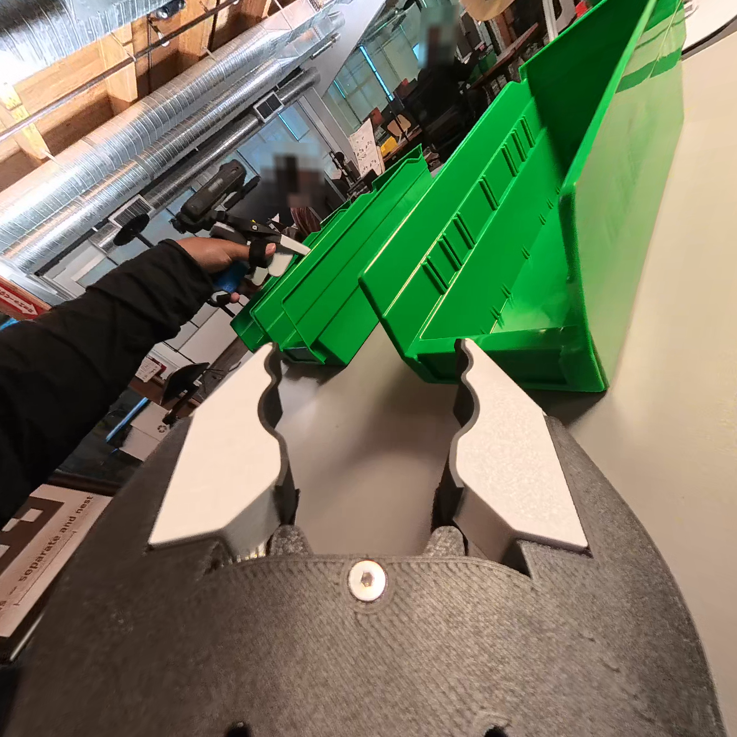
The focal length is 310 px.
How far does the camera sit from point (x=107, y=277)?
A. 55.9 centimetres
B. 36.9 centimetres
B
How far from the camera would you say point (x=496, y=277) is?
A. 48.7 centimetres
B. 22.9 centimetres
B
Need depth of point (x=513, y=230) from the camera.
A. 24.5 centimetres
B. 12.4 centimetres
A
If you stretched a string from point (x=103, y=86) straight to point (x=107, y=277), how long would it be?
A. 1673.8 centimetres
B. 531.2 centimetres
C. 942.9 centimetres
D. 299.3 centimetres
B
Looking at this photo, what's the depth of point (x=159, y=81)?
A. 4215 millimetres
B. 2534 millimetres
A
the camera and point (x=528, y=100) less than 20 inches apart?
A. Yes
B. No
A
